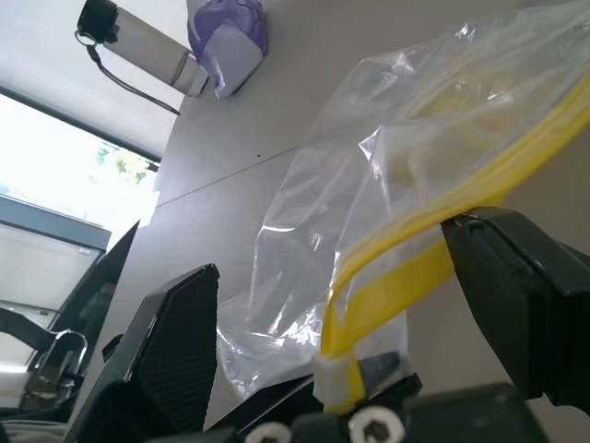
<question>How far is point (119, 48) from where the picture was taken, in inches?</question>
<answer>22.3 inches</answer>
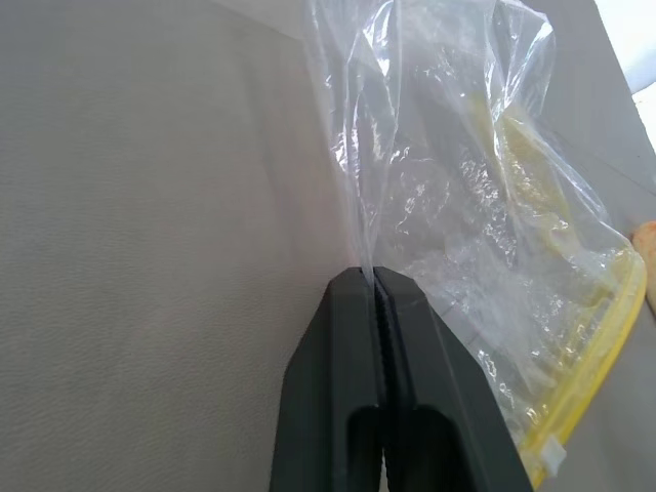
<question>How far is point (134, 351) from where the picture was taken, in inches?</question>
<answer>3.0 inches</answer>
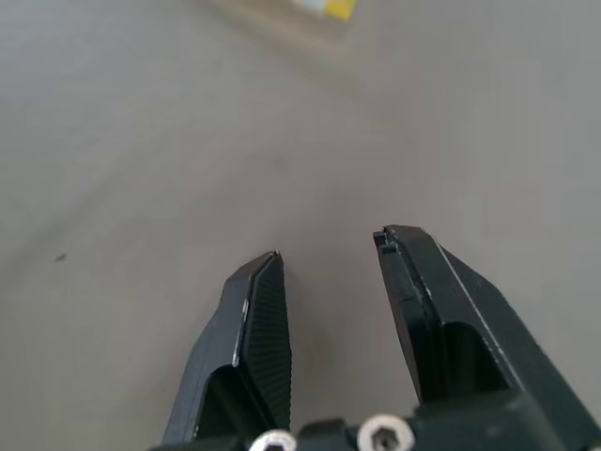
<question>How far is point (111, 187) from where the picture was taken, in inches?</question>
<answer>4.4 inches</answer>
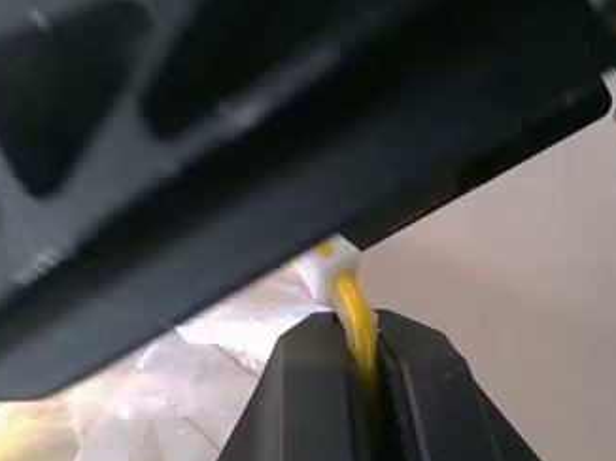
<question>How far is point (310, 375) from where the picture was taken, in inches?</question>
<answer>2.9 inches</answer>
